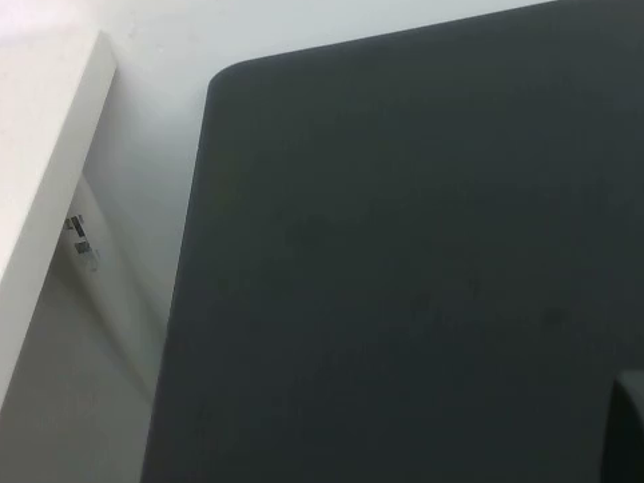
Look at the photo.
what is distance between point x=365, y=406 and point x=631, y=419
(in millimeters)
272 millimeters
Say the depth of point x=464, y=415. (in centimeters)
35.4 centimeters
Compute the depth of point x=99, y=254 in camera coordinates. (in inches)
27.8 inches
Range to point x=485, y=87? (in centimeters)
56.3 centimeters
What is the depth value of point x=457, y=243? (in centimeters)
44.1 centimeters
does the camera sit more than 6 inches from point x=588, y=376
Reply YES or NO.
YES
